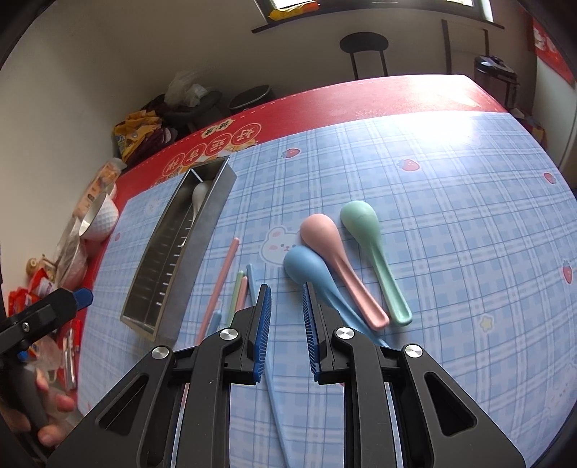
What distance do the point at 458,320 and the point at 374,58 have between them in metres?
1.241

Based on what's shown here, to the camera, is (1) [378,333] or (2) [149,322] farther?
(2) [149,322]

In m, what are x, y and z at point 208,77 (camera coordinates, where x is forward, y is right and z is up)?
(0.965, -0.430, 0.922)

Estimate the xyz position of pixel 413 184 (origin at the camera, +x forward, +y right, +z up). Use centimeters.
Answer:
(23.0, 15.5, 6.6)

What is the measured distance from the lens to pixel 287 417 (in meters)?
0.153

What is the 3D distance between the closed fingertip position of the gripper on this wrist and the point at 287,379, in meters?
0.103

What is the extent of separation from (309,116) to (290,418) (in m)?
0.467

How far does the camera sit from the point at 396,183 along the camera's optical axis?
24.1 centimetres

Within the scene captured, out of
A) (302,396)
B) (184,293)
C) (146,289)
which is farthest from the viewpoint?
(146,289)

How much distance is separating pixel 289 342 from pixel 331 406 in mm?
74

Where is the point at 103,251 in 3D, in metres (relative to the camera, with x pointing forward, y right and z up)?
(0.446, -0.479, -0.032)

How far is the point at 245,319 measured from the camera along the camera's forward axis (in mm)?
90

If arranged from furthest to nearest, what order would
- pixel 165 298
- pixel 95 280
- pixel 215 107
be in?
pixel 215 107
pixel 95 280
pixel 165 298

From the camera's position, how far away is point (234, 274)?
10.15 inches

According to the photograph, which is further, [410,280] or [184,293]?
[184,293]

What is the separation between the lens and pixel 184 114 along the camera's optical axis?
2.912 ft

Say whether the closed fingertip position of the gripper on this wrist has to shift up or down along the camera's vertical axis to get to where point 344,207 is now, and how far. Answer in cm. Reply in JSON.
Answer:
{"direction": "up", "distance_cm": 7.1}

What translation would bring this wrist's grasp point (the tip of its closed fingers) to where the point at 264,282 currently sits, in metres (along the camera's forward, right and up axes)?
(0.109, -0.022, -0.010)

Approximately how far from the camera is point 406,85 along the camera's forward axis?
35.2 cm

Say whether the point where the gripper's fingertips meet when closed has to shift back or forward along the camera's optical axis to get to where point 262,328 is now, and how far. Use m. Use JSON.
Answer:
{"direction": "back", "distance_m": 0.044}

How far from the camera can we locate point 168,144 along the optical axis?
0.823 metres

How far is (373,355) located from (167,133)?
1.071 m

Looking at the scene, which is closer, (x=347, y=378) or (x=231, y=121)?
(x=347, y=378)

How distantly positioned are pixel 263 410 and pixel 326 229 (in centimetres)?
19.1

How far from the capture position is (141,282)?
10.79 inches

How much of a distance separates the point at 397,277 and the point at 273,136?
0.329 m

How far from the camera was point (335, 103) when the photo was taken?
1.269 feet
